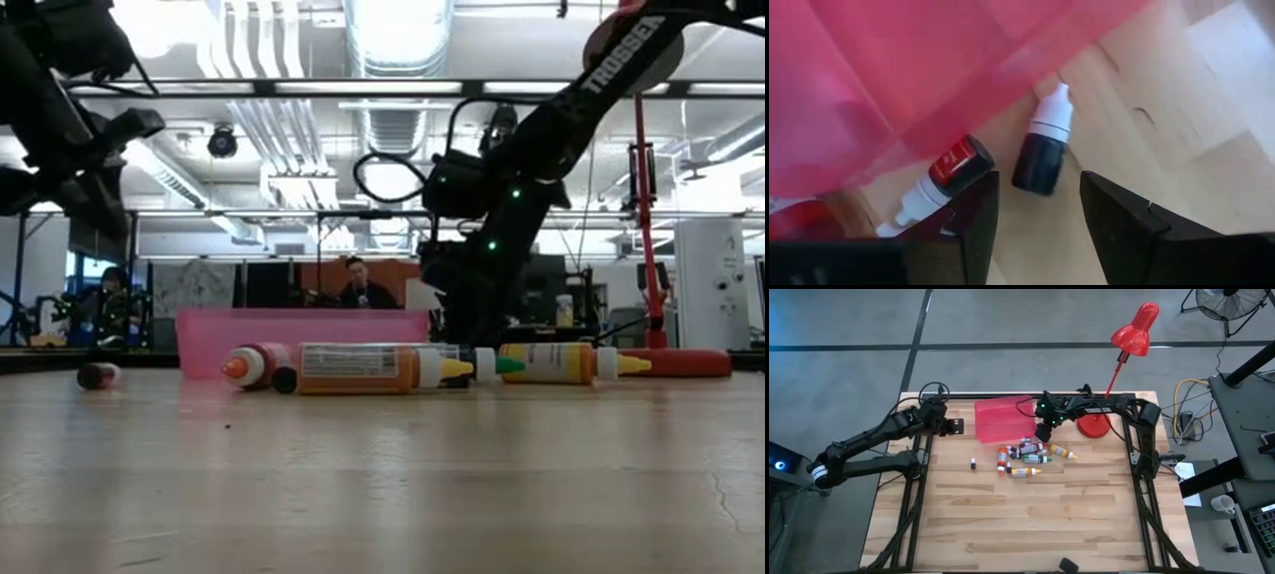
The vector from the surface at (x=1046, y=30) to the white cap @ (x=1053, y=115) has a length of 4.6cm.
In camera coordinates, the red-labelled bottle @ (x=955, y=171) has a depth of 10.8cm.
Between the red-labelled bottle @ (x=955, y=171) and the surface at (x=838, y=144), the distance is 6.5cm.
The surface at (x=871, y=190) lies at roughly 12.6cm from the camera.
Relative to the camera, the white cap @ (x=1053, y=115) sits at a depth of 11.3cm.
Along the camera's viewing axis, the surface at (x=1046, y=30) is 12.7cm out.
The surface at (x=940, y=223) has a depth from the camera of 6.3cm.
